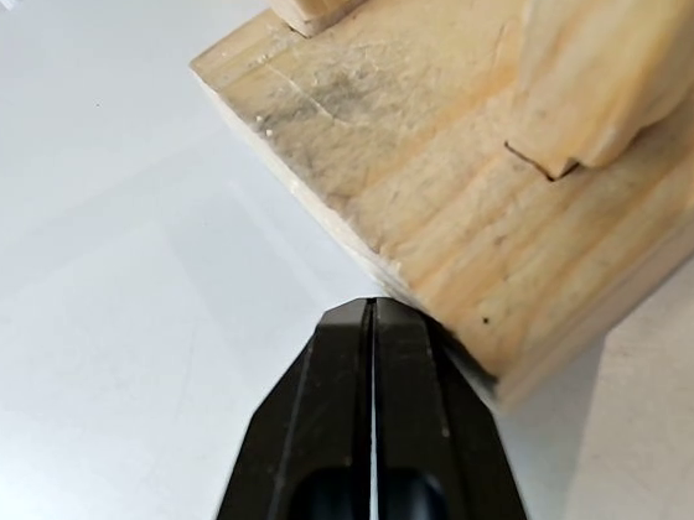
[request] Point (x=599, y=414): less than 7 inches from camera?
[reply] yes
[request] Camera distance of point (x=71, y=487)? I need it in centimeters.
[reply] 11.1 centimeters
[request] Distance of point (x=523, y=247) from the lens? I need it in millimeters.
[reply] 73 millimeters
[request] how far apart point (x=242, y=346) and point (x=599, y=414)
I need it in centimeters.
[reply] 10.3 centimeters
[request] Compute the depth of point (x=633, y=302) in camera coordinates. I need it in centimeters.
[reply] 8.9 centimeters
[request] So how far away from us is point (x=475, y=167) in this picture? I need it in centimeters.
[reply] 8.5 centimeters
